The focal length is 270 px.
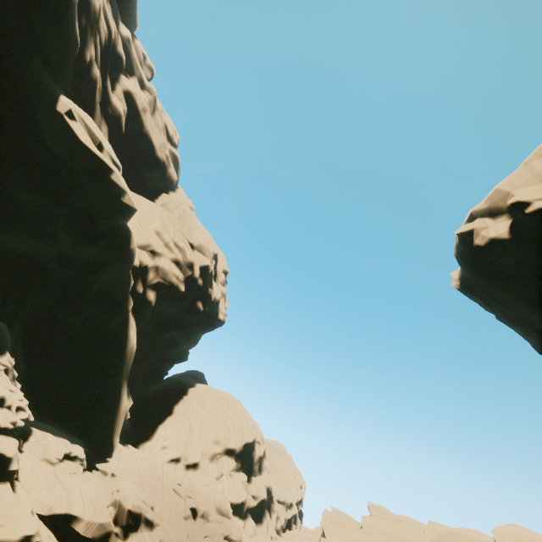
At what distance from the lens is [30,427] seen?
48.1 ft

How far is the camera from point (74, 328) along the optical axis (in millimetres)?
19922

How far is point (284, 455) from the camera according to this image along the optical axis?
5972 centimetres

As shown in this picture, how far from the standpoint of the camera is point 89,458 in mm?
18469

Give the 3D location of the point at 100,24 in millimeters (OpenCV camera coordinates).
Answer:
(-17208, -24894, 27328)

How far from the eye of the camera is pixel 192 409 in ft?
108

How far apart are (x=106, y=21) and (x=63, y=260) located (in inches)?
1142

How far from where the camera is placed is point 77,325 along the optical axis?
20.0 m

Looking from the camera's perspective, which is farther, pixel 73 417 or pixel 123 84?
pixel 123 84

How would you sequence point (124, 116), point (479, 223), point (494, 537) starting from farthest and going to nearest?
point (124, 116), point (479, 223), point (494, 537)

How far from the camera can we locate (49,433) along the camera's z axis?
15.4m

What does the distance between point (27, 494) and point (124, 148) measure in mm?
35064

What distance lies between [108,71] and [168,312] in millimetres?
29172

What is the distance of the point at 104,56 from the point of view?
98.7 ft

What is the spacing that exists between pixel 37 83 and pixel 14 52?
170cm

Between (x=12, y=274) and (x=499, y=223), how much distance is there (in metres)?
27.4

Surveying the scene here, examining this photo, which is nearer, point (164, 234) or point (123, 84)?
point (164, 234)

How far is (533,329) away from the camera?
1434 centimetres

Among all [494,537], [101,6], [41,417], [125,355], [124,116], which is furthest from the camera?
[124,116]

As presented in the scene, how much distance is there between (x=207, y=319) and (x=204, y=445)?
18.7m

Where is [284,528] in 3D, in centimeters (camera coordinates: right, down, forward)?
(196, 3841, 4050)

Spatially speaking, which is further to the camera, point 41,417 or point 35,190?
point 41,417

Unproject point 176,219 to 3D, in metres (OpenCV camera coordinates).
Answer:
(-12.85, -6.97, 36.88)
